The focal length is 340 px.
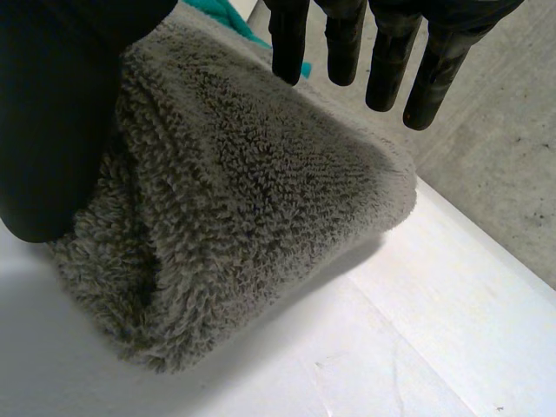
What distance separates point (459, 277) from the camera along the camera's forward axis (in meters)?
0.29

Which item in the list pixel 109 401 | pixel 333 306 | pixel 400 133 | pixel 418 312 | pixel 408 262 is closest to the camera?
pixel 109 401

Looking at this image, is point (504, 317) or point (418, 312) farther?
point (504, 317)

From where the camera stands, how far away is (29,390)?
0.240 feet

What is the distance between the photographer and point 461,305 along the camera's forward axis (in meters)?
0.25

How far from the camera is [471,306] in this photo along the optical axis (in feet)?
0.84

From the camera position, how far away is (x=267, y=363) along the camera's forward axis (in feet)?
0.36

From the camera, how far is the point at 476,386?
0.17 m

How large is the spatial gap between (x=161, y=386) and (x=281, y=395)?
0.119ft

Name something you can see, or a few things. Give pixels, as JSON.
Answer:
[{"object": "towel", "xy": [243, 191]}]

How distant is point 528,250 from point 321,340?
612mm

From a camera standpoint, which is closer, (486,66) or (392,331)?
(392,331)

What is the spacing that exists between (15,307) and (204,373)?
0.05 m

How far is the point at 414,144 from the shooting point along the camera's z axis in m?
0.68

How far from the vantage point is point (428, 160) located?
0.66 metres

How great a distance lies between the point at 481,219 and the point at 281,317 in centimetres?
61.5

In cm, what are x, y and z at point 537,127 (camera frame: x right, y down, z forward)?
(43.7, -13.1, 56.5)

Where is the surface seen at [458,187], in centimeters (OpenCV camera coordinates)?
(34.3, -3.5, 63.7)
